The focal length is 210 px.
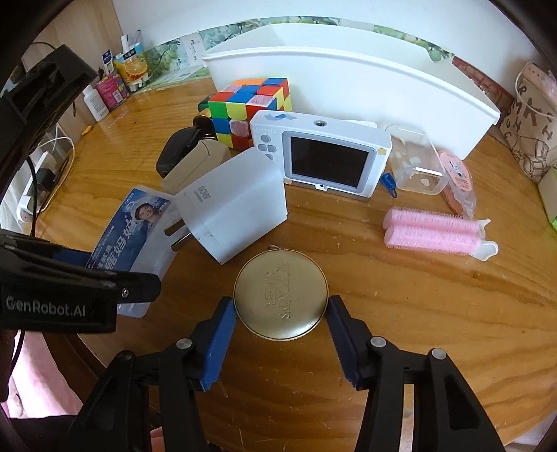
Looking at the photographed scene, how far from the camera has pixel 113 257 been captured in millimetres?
111

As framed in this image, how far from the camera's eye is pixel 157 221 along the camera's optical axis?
11.9 cm

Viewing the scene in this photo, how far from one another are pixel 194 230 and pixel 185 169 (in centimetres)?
8.3

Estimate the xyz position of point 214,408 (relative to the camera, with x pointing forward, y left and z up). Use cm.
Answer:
(10.1, 4.2, -10.1)

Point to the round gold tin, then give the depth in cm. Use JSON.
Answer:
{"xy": [281, 295], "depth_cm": 10.9}

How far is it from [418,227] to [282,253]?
0.089 meters

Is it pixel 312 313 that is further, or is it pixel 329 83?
pixel 329 83

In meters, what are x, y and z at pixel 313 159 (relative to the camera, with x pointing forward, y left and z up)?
(0.131, -0.020, 0.056)

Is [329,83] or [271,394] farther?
[329,83]

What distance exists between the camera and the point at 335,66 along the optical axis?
129 mm

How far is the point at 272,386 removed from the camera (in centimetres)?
10.6

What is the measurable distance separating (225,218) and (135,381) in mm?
85

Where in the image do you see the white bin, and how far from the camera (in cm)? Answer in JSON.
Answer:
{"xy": [348, 80], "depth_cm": 13.9}

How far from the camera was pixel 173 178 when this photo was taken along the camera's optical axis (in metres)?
0.147

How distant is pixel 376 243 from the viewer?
139 mm

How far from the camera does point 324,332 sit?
118mm

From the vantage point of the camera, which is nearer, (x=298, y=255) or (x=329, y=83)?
(x=298, y=255)

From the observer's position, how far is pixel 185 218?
0.095m

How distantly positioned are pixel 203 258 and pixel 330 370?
0.364ft
